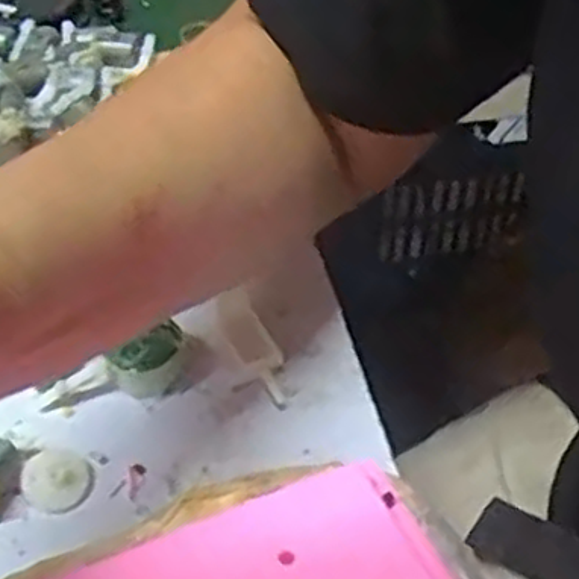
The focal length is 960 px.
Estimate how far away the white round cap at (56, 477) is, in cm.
34.5
